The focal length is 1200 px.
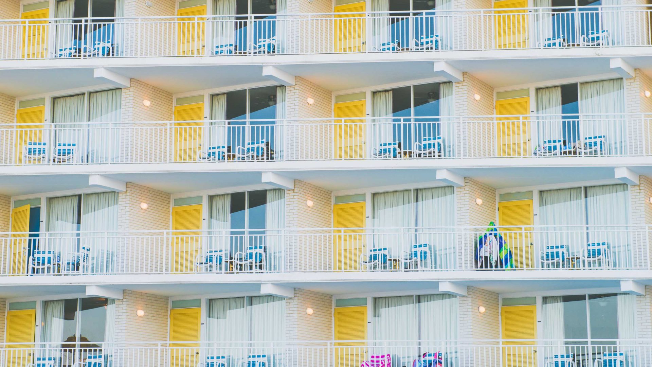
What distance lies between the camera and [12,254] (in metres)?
28.8

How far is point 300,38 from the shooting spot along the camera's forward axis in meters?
28.0

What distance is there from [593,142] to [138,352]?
36.4ft

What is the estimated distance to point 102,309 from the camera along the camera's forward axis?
28.2m

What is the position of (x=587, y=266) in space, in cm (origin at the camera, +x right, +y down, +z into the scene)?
(557, 176, 2562)

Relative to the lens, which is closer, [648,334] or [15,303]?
[648,334]

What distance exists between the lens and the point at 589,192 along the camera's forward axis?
26641 millimetres

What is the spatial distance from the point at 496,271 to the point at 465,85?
444 cm

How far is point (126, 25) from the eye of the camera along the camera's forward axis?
28844mm

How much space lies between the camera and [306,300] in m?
27.0

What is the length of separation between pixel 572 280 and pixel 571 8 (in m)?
6.57

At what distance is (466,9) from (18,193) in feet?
38.6

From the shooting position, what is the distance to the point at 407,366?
26094 millimetres

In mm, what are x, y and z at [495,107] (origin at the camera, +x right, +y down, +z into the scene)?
(3935, -1761, 27938)

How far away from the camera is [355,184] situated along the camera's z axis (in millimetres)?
27672

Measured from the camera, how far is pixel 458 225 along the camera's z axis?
26.5 meters

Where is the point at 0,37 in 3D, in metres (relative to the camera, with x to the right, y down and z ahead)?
(-8.07, -3.61, 29.83)

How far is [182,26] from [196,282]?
6.85 meters

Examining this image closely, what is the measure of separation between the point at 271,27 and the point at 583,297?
9.64 meters
